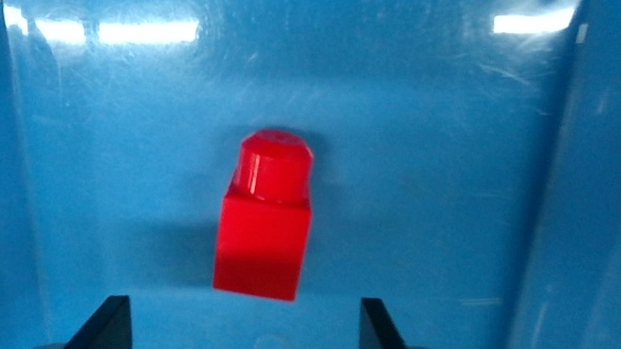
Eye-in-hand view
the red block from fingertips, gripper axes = right 0.8 cm, then up 4.4 cm, then back 1.6 cm
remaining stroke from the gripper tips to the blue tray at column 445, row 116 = 0.5 cm
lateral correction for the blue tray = right
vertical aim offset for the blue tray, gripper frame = up 8.1 cm
